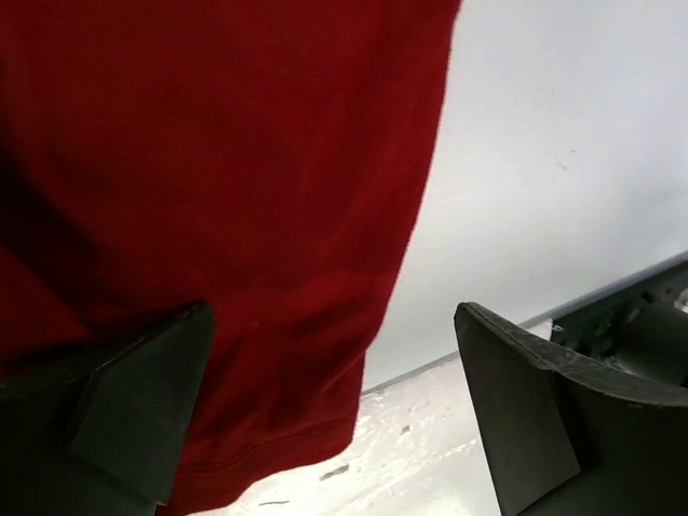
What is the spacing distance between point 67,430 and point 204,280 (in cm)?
6.8

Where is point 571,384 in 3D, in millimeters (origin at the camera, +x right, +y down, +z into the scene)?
(41, 23, 74)

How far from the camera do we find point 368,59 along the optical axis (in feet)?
0.44

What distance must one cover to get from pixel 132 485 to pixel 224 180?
0.265 ft

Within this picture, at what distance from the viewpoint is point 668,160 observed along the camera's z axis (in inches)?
11.00

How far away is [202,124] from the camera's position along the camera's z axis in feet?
0.38

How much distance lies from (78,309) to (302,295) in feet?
0.24

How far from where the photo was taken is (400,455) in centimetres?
26.6

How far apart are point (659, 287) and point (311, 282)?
337 mm

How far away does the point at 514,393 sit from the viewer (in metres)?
0.10

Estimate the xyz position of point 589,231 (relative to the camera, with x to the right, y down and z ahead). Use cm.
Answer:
(15.7, -1.7, 26.7)

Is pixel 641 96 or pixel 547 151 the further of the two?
pixel 641 96

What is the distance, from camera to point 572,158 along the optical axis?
0.741 ft

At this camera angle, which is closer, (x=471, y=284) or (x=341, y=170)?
(x=341, y=170)

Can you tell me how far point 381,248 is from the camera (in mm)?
166

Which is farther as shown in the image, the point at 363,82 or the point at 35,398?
the point at 363,82

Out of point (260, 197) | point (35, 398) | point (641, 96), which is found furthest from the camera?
point (641, 96)

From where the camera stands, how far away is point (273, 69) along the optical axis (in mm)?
118

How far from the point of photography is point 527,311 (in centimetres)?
27.1

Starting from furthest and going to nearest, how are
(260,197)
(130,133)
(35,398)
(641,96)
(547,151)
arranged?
1. (641,96)
2. (547,151)
3. (260,197)
4. (130,133)
5. (35,398)

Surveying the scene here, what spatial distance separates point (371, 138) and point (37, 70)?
0.09 m

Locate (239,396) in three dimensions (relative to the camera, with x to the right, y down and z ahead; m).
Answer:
(-0.039, 0.052, 0.158)

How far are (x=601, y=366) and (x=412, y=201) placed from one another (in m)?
0.10
